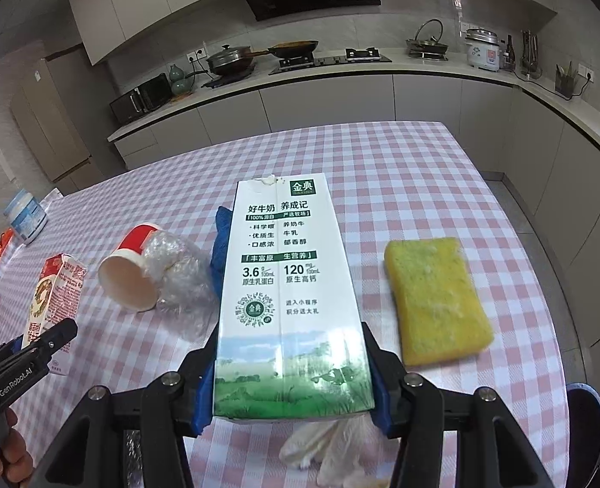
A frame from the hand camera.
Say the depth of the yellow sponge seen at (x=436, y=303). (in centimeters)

Approx. 16.4 centimeters.

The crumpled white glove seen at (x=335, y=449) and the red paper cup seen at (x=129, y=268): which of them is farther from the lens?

The red paper cup.

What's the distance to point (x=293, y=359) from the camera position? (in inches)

Approx. 3.4 inches.

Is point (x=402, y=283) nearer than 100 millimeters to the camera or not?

No.

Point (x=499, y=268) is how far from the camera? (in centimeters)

Approx. 19.3 centimeters.

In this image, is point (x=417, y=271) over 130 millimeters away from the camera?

Yes.

